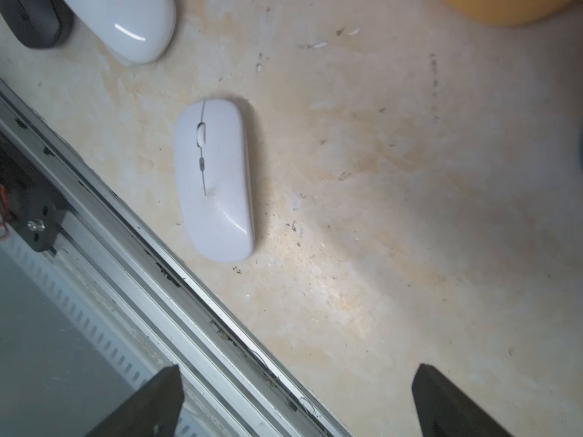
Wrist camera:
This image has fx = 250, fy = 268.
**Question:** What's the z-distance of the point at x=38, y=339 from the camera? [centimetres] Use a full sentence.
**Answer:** The z-distance from the camera to the point at x=38, y=339 is 30.2 centimetres.

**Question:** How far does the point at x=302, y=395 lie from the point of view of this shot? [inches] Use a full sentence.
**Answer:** The point at x=302, y=395 has a depth from the camera of 8.4 inches.

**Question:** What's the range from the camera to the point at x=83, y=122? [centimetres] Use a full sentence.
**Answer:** The point at x=83, y=122 has a depth from the camera of 22.6 centimetres.

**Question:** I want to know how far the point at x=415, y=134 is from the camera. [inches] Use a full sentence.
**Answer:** The distance from the camera to the point at x=415, y=134 is 5.7 inches.

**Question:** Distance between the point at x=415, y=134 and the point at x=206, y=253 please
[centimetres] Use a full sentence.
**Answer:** The vector from the point at x=415, y=134 to the point at x=206, y=253 has a length of 16.8 centimetres.

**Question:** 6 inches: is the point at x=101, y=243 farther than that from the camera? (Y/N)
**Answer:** Y

